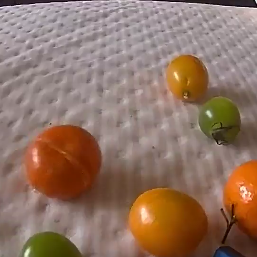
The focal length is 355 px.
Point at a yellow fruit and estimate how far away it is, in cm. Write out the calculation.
Pixel: (167, 224)
Edges: (133, 202), (200, 243)
Size in pixels = sqrt((200 - 133)**2 + (243 - 202)**2) = 79 px
Physical size ~ 3.5 cm
Distance from the camera = focal length * physical size / size in pixels = 355 * 3.5 / 79 = 15.7 cm
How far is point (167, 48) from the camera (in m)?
0.333
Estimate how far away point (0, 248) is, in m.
0.164
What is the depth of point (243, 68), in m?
0.304
